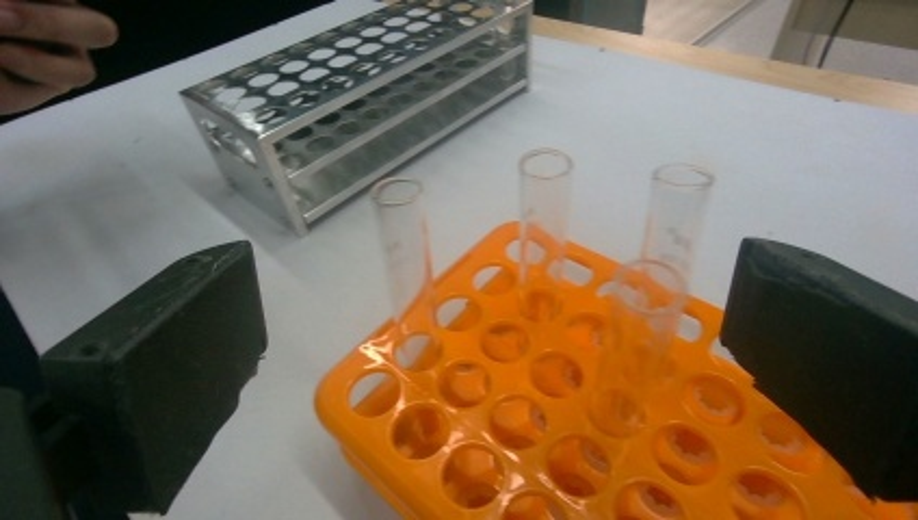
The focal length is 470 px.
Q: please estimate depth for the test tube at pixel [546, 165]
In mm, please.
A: 136 mm
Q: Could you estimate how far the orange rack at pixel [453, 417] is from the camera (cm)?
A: 15 cm
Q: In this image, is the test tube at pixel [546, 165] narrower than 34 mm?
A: yes
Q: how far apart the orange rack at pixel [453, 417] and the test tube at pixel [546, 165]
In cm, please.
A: 8 cm
